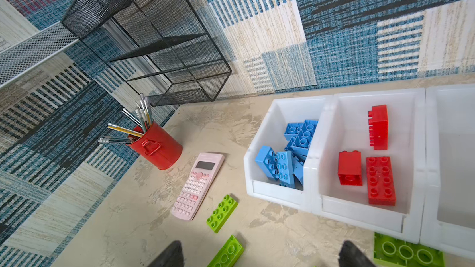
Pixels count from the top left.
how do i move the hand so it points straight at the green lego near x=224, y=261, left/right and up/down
5.9cm left and 21.3cm down
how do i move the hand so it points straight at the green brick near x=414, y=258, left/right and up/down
16.9cm right and 11.3cm down
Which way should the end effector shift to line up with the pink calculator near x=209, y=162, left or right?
Left
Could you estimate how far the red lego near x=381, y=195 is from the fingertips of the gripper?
22.9cm
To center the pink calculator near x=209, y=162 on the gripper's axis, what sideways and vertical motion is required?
12.5cm left and 16.3cm down
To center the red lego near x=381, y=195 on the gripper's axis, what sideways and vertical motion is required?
16.2cm right and 8.7cm down
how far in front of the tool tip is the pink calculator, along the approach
33.9cm
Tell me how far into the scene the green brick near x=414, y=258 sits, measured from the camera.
21.1cm
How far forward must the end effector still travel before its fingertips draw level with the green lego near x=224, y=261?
13.7cm
